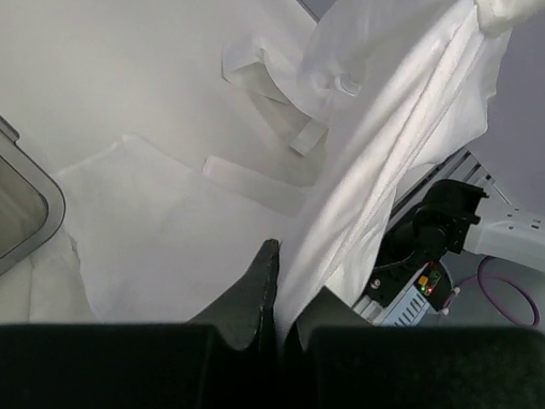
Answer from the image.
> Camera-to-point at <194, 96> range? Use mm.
605 mm
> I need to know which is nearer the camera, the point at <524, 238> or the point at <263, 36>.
the point at <524, 238>
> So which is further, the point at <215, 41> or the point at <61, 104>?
the point at <215, 41>
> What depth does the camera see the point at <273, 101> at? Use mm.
661 mm
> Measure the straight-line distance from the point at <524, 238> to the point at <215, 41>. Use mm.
529 mm
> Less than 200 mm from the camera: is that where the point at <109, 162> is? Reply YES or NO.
NO
